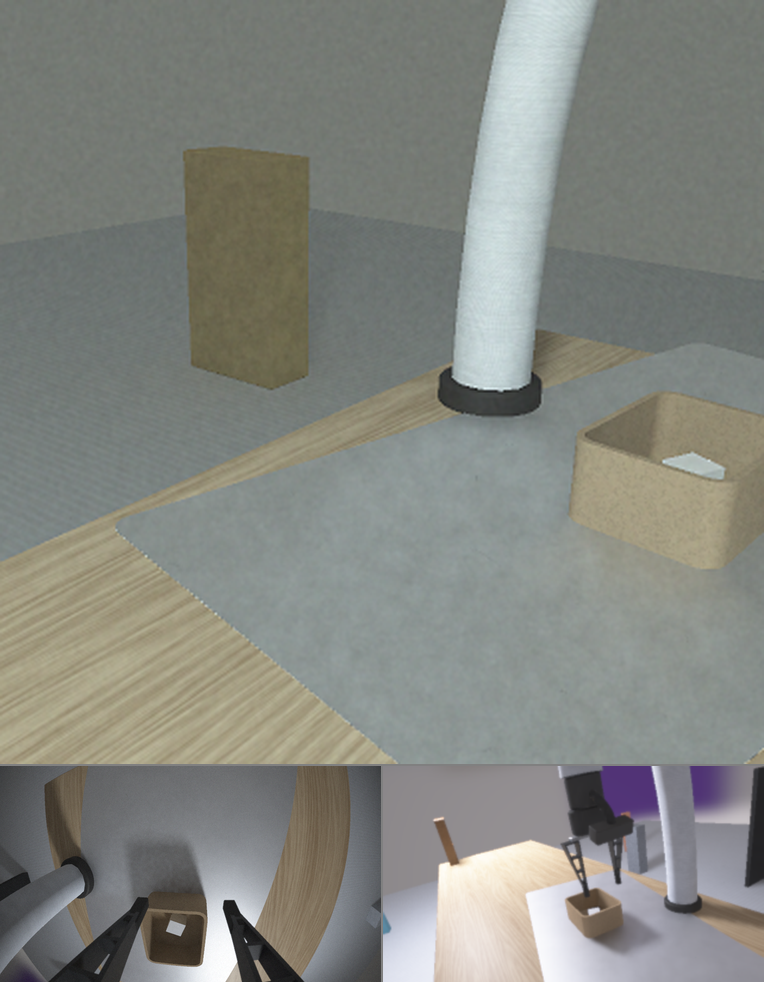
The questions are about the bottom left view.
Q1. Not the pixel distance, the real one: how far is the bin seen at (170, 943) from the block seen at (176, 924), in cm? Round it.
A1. 9 cm.

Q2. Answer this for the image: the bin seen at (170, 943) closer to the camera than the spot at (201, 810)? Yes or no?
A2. No.

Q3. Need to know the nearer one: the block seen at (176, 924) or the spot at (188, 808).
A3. The spot at (188, 808).

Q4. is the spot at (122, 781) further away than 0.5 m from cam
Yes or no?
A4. No.

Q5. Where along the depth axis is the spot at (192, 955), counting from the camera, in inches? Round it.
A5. 12 in.

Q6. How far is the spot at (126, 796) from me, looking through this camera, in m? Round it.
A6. 0.23 m.

